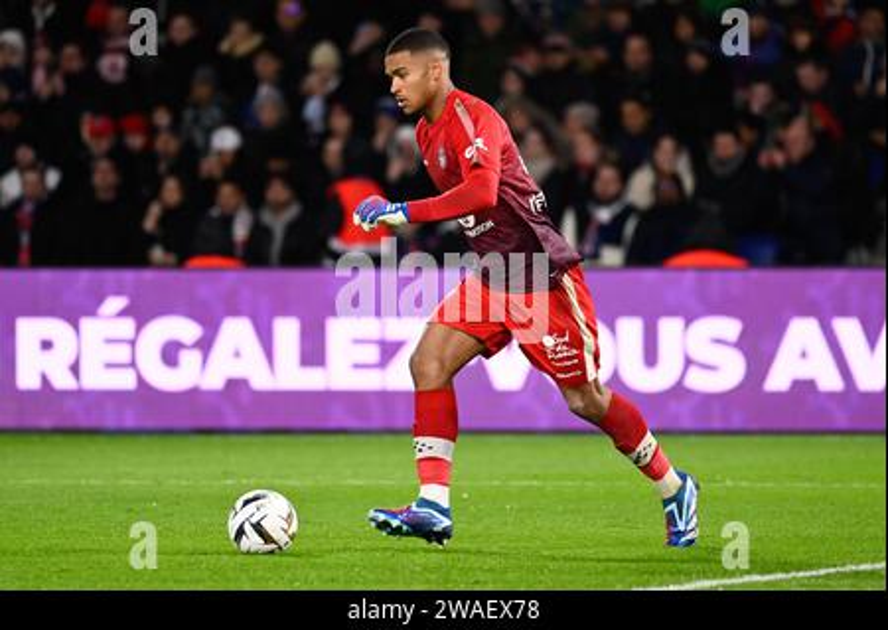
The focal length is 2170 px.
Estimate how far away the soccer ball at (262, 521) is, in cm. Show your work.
Edge pixels: (227, 521), (298, 521)
True size ≈ 31.3 cm
Size in the image = 298 - 227 = 71 px
Distance = focal length * true size / size in the image = 2170 * 31.3 / 71 = 956.6 cm
